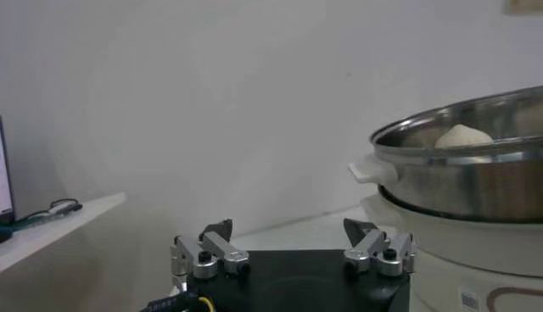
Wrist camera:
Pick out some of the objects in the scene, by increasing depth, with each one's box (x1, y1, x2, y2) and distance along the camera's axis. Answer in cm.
metal steamer pot: [350, 86, 543, 223]; 23.1 cm
white electric cooker: [350, 86, 543, 312]; 25.6 cm
white steamed bun: [434, 124, 493, 148]; 39.4 cm
white shelf: [0, 193, 126, 272]; 42.0 cm
computer monitor: [0, 116, 14, 242]; 63.6 cm

